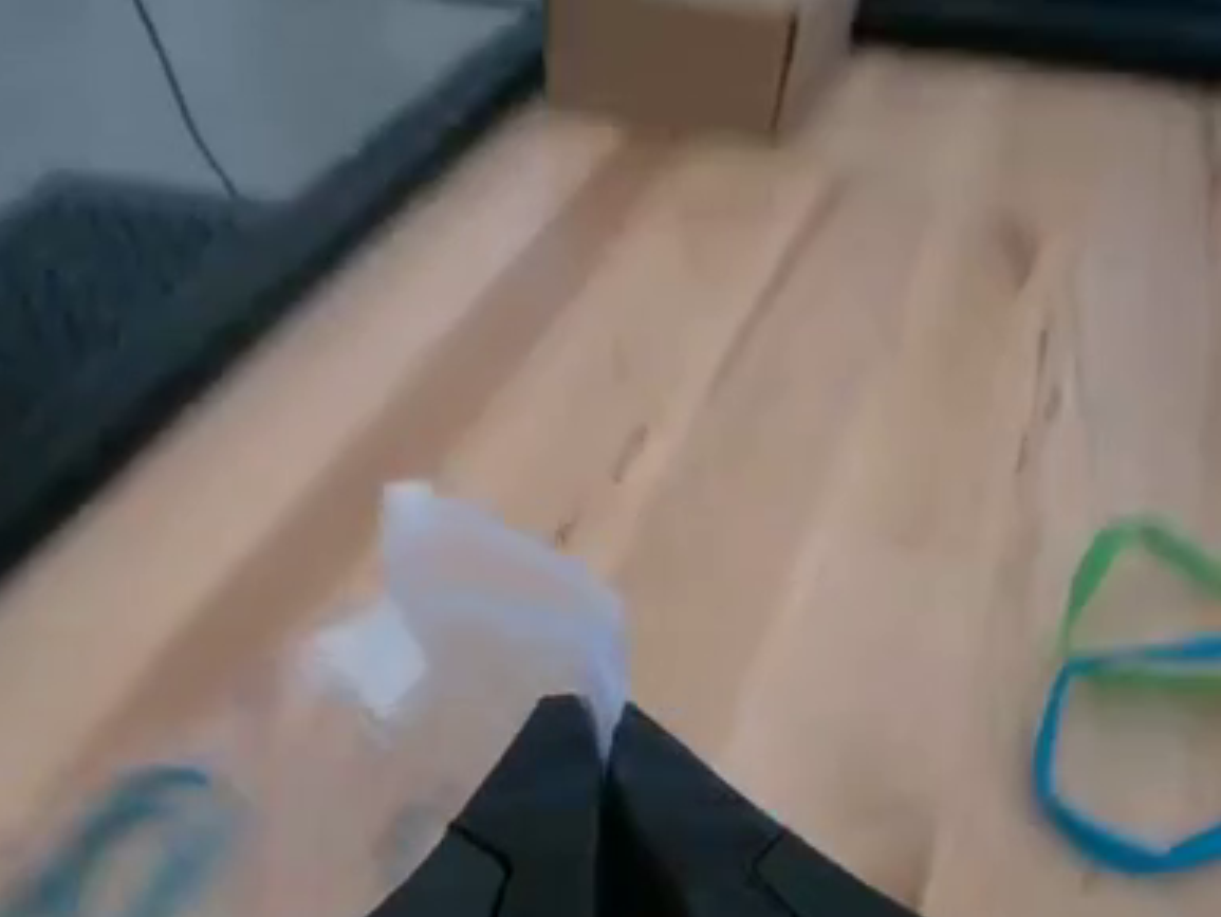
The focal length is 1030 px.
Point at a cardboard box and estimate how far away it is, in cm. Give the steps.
Position in the image: (670, 61)
Edge pixels: (550, 65), (838, 65)
Span in the image = 838 - 550 = 288 px
Physical span: about 12.3 cm
Depth = focal length * physical span / span in the image = 1030 * 12.3 / 288 = 44.0 cm
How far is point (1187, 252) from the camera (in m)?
0.34
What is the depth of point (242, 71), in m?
2.36
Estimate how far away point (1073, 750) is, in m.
0.21
